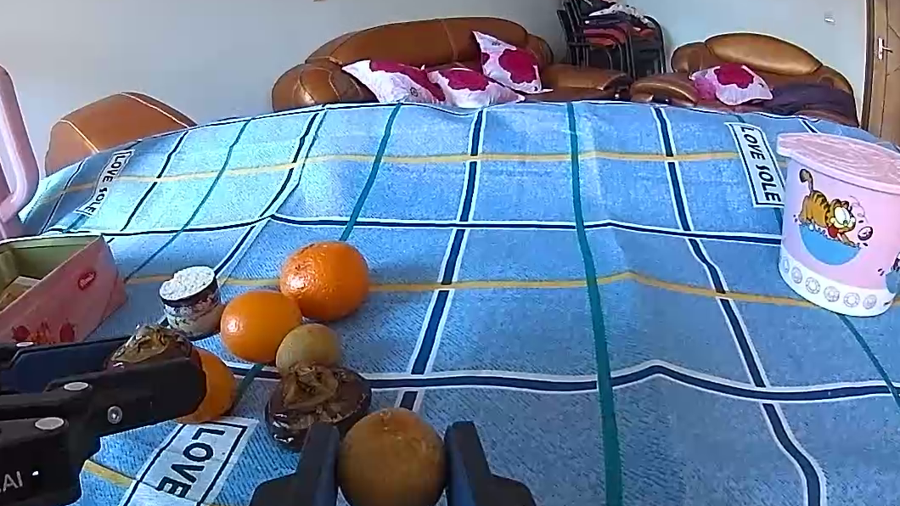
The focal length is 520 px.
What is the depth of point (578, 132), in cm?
37.6
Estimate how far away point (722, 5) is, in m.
2.79
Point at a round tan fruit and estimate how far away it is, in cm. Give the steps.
Location: (312, 344)
Opposite edges: (277, 350), (338, 341)
Apparent size = sqrt((338 - 277)^2 + (350 - 341)^2) = 62 px
Real size ≈ 2.7 cm
Depth = focal length * real size / apparent size = 520 * 2.7 / 62 = 22.6 cm
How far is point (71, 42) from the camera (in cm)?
181.6
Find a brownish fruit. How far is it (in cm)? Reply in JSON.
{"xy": [391, 462], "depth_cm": 10.5}
